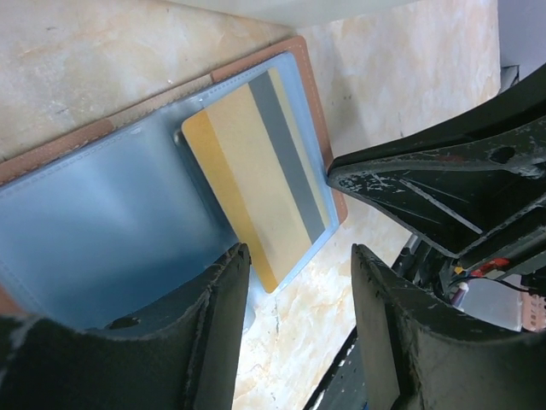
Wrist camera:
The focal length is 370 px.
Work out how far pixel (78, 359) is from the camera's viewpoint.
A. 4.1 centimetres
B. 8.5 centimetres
A
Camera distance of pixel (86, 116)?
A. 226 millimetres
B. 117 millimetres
B
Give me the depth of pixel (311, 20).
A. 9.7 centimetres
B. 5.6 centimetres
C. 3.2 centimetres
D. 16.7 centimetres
D
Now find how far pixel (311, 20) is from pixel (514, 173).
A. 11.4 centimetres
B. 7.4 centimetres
A
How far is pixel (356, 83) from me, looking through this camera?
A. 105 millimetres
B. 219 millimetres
B
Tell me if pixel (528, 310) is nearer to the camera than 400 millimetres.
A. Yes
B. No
B
